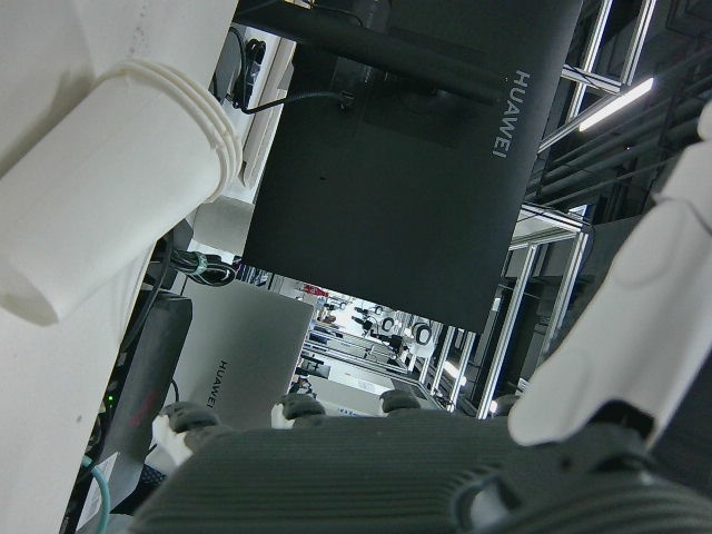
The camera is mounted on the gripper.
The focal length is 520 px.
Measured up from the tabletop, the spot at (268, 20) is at 0.000 m.
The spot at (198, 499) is 0.145 m above the tabletop.
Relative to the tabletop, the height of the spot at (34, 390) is 0.000 m.
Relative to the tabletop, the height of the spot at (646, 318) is 0.202 m.
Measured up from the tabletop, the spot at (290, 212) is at 0.065 m.
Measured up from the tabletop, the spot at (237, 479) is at 0.150 m.
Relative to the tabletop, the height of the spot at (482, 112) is 0.249 m.
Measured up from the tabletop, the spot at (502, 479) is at 0.189 m.
